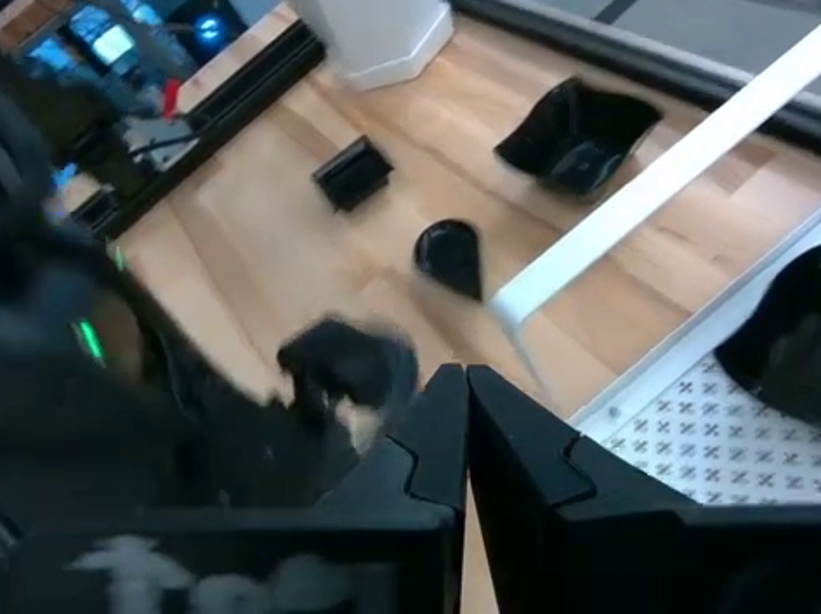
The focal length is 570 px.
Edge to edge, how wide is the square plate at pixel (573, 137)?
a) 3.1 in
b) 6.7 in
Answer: a
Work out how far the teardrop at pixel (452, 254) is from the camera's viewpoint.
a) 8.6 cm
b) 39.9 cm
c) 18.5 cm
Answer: b
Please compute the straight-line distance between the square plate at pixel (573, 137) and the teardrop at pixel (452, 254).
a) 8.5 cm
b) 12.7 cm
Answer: b
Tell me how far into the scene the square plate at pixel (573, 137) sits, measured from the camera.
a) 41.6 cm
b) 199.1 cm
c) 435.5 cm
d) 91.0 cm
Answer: a
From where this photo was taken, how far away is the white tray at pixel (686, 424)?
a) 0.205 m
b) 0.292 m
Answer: b
